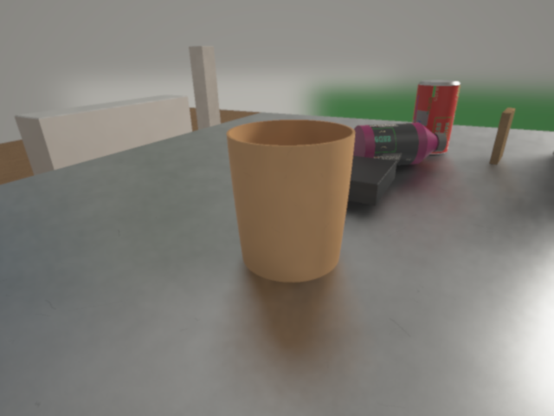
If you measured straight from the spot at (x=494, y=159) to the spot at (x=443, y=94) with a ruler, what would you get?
Approximately 131mm

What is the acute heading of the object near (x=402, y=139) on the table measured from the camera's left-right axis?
Approximately 7°

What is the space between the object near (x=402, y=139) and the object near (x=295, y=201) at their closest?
Approximately 173mm

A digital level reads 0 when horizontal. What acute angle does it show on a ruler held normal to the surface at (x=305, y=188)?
Approximately 2°

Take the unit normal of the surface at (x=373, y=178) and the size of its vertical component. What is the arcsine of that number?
Approximately 89°

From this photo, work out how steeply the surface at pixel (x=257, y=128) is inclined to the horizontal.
Approximately 89°

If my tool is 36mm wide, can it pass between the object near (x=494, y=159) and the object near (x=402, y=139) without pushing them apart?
Yes

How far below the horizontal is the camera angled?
Approximately 25°

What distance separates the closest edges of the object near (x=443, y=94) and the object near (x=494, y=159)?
Approximately 70mm

